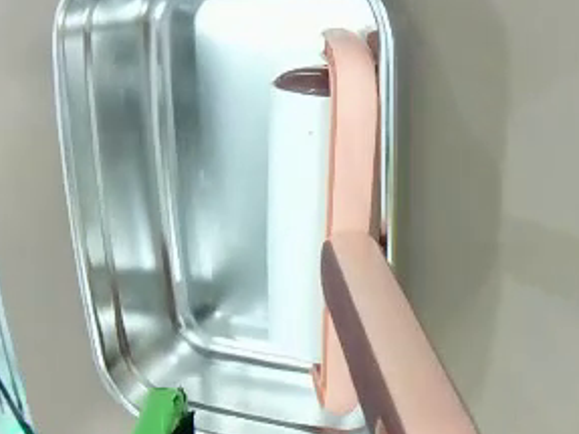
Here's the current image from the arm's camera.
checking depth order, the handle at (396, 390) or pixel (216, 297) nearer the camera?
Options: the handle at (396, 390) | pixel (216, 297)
the handle at (396, 390)
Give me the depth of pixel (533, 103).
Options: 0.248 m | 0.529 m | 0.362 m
0.248 m
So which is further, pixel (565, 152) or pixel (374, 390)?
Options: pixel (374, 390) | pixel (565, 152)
pixel (565, 152)
